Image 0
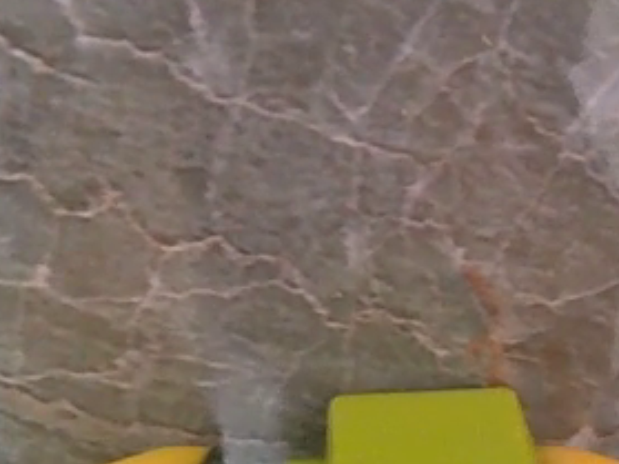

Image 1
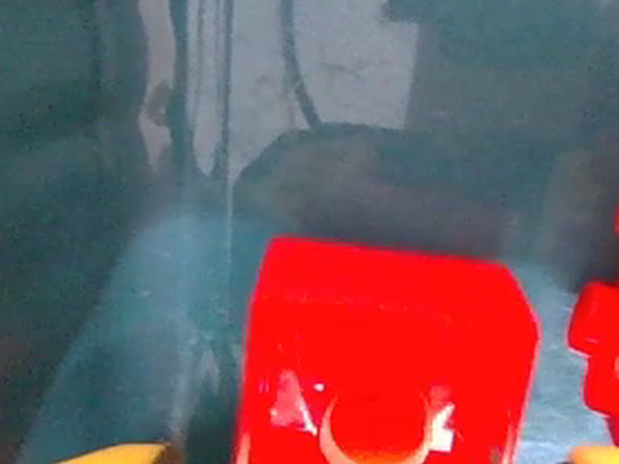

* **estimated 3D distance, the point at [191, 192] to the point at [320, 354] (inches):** 1.4
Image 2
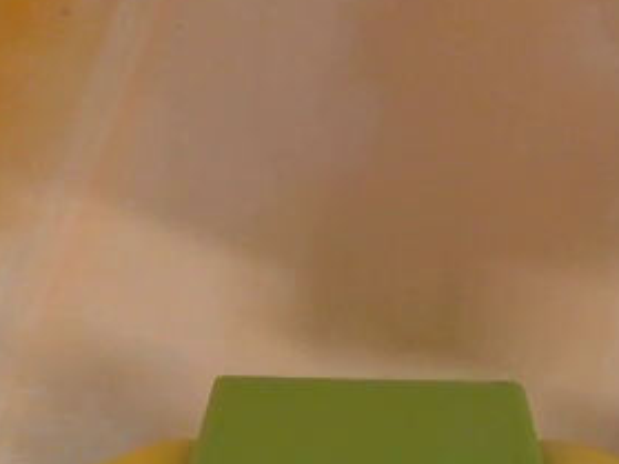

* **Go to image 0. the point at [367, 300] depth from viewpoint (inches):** 3.4
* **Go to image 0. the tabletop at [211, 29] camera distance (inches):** 2.9
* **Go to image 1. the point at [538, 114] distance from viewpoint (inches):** 4.4
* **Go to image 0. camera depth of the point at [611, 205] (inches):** 3.2
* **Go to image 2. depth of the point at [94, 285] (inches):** 4.8
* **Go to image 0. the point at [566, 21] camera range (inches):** 2.9
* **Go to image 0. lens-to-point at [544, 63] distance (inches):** 3.0
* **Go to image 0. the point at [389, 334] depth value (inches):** 3.5
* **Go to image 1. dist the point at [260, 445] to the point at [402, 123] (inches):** 1.8
